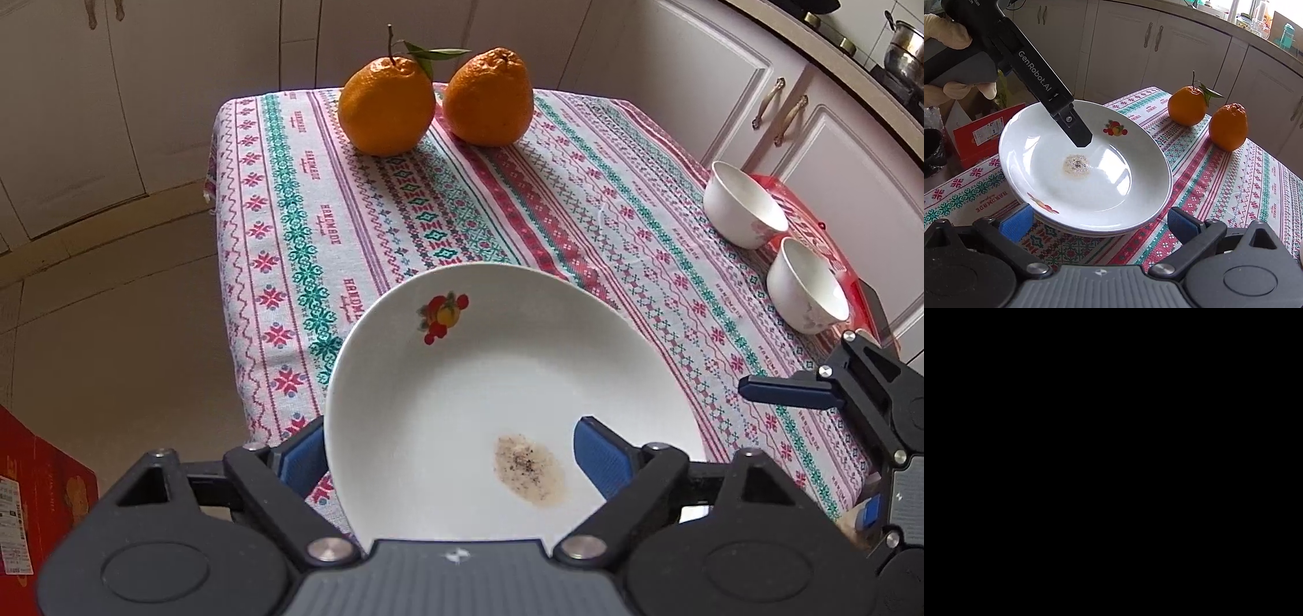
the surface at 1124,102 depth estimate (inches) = 17.5
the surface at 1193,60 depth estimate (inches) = 36.6
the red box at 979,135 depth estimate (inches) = 26.2
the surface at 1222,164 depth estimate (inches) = 13.9
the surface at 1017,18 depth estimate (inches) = 53.7
